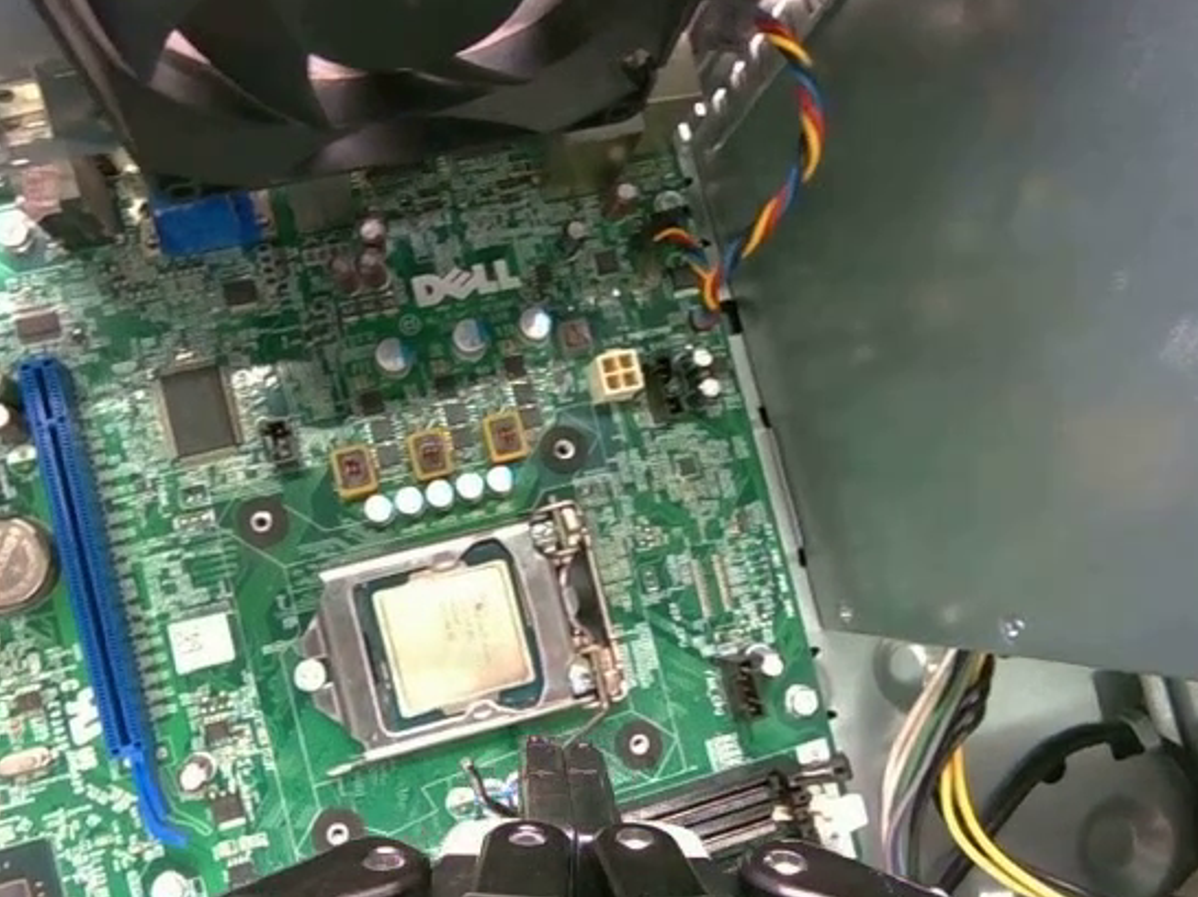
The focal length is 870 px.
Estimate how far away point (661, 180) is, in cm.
22.7
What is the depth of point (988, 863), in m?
0.189
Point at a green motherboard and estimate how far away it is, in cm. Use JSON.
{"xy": [264, 531], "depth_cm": 20.6}
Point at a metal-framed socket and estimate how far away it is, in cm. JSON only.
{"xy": [341, 687], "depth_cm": 20.3}
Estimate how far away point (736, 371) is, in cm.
22.7
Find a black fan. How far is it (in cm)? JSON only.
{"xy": [349, 51], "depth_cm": 12.8}
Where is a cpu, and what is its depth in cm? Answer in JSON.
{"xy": [450, 628], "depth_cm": 20.4}
